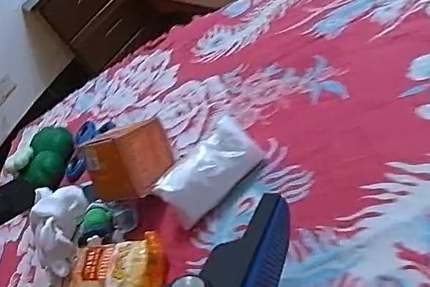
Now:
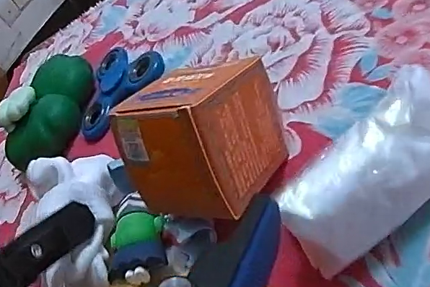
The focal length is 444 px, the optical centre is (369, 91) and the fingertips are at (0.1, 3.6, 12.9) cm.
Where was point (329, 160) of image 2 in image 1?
[181, 163]
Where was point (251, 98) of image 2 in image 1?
[152, 136]
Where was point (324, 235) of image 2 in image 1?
[179, 201]
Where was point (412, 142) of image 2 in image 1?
[219, 152]
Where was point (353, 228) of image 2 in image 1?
[193, 198]
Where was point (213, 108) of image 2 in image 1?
[129, 139]
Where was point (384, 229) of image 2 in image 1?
[212, 200]
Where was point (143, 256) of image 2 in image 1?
[98, 229]
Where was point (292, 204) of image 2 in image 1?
[162, 185]
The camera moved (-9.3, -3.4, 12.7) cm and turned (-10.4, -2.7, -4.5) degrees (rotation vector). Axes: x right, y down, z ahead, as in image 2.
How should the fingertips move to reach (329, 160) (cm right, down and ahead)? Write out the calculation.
Same point in image 1: (181, 163)
Lens distortion: too large to triangulate
Depth by eye ≈ 13.5 cm
Right of the camera = (x - centre x) × depth / focal length = (329 - 369) × 13.5 / 444 = -1.2 cm
Down from the camera = (y - centre y) × depth / focal length = (160 - 91) × 13.5 / 444 = 2.1 cm
Offset = (right, down, depth) - fingertips = (-1.2, 2.1, 13.5) - (0.1, 3.6, 12.9) = (-1.3, -1.5, 0.6) cm
Would the fingertips close on that exact spot? maybe
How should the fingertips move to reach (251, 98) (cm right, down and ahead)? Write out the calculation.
Same point in image 1: (152, 136)
Lens distortion: too large to triangulate
Depth by eye ≈ 15.6 cm
Right of the camera = (x - centre x) × depth / focal length = (251 - 369) × 15.6 / 444 = -4.1 cm
Down from the camera = (y - centre y) × depth / focal length = (98 - 91) × 15.6 / 444 = 0.2 cm
Offset = (right, down, depth) - fingertips = (-4.1, 0.2, 15.6) - (0.1, 3.6, 12.9) = (-4.2, -3.4, 2.7) cm
Would the fingertips close on that exact spot? no
